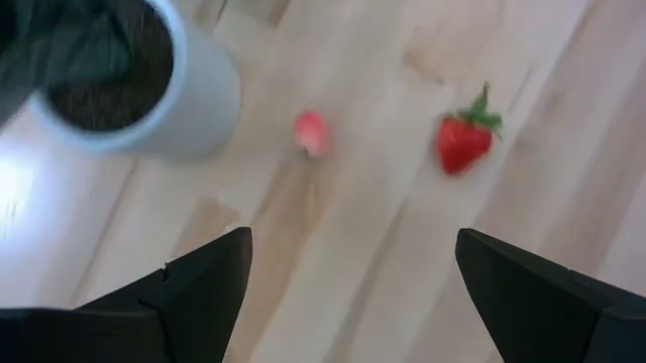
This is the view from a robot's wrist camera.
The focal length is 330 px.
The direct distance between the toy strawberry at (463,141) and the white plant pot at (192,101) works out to 6 in.
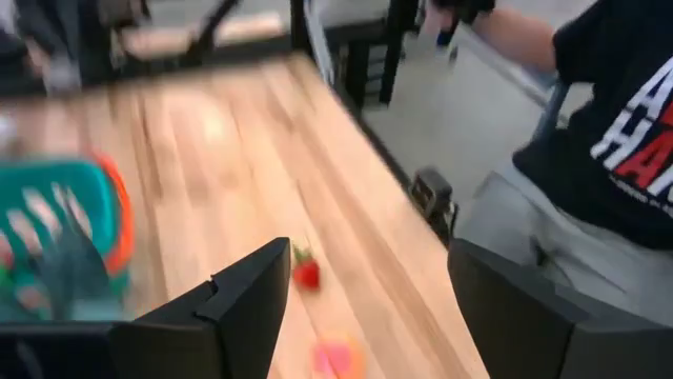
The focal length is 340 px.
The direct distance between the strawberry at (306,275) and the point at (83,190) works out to 10 in.
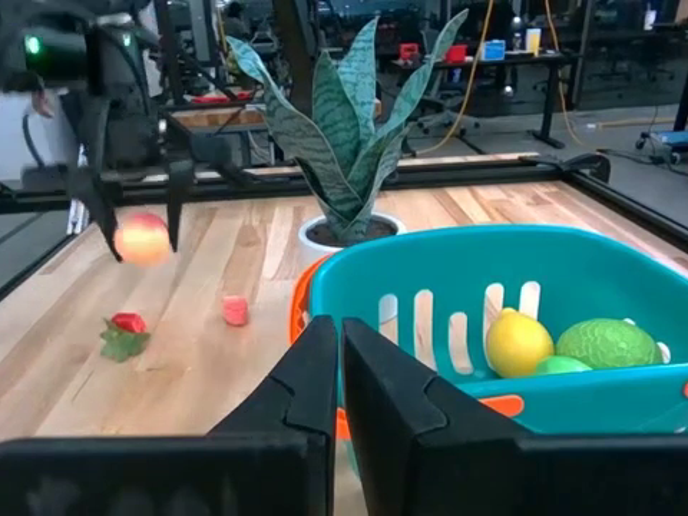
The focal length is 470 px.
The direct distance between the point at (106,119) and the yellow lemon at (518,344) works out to 14 in.
